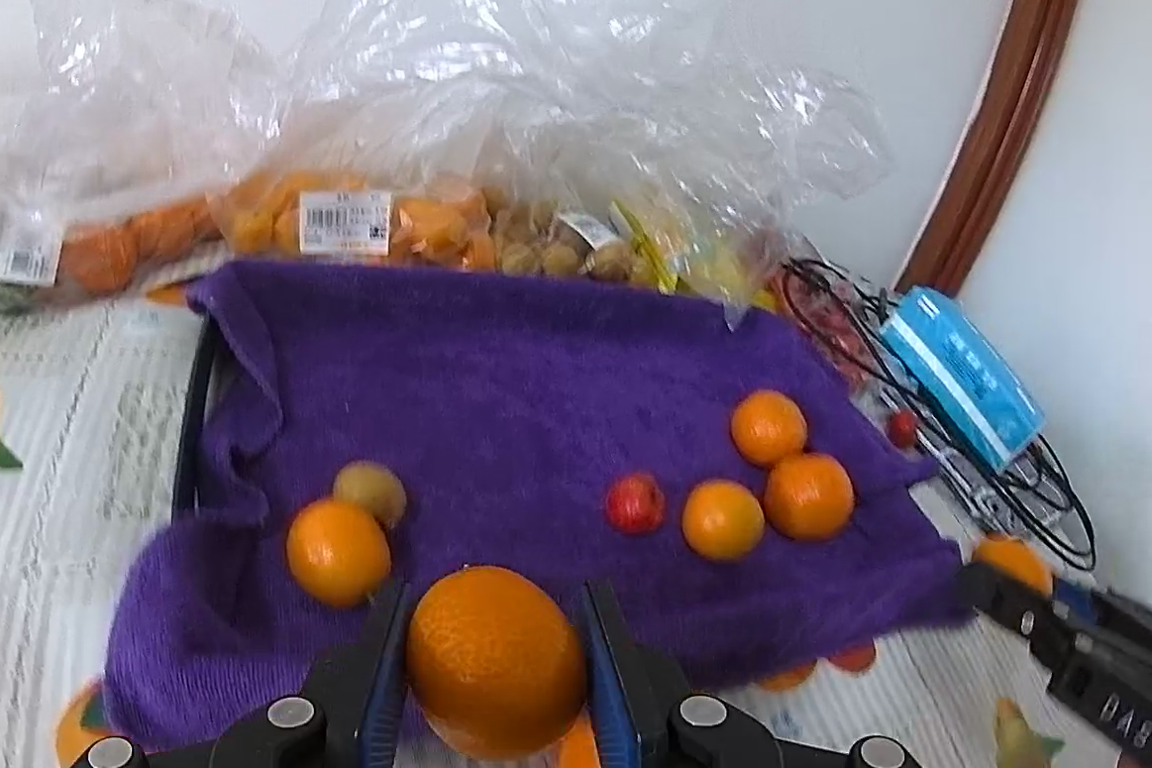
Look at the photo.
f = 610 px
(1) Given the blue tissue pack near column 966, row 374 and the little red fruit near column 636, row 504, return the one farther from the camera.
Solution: The blue tissue pack.
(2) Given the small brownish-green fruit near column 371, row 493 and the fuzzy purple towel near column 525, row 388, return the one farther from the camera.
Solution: The fuzzy purple towel.
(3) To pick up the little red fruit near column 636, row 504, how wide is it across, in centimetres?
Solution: 2.5 centimetres.
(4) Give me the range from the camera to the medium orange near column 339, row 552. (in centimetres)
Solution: 17.7 centimetres.
